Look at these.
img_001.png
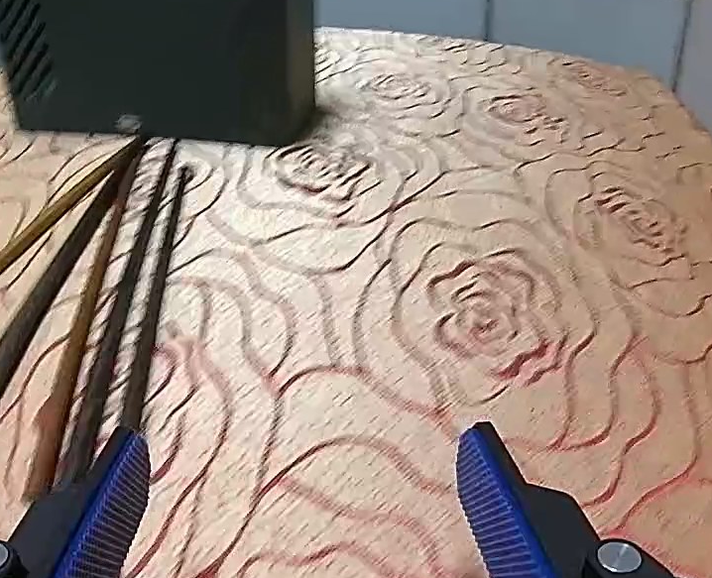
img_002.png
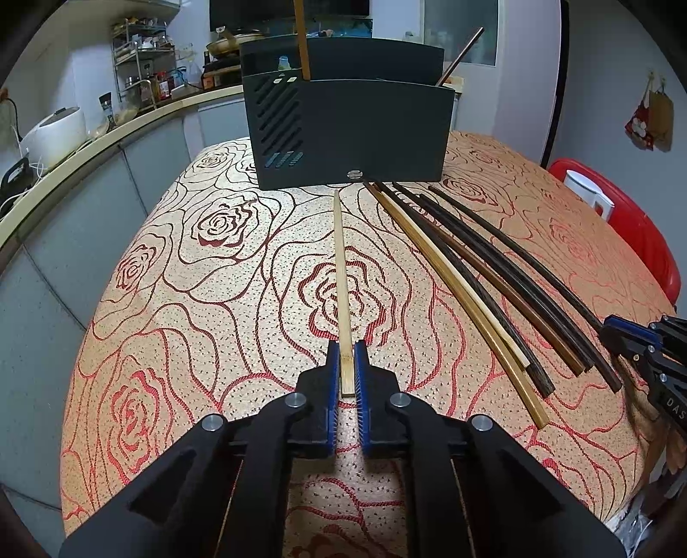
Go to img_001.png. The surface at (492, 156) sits 35 centimeters from the camera.
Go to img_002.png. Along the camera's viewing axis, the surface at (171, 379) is 12 centimeters out.
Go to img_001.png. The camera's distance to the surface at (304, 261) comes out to 25 centimeters.
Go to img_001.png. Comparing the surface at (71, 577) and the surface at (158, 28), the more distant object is the surface at (158, 28).
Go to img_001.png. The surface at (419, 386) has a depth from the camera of 20 centimeters.
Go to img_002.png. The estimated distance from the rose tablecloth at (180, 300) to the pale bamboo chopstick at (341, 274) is 11 centimeters.
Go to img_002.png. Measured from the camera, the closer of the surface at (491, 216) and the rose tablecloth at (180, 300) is the rose tablecloth at (180, 300).
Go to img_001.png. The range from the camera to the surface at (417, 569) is 15 centimeters.
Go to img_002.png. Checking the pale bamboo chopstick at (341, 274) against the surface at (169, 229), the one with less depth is the pale bamboo chopstick at (341, 274).
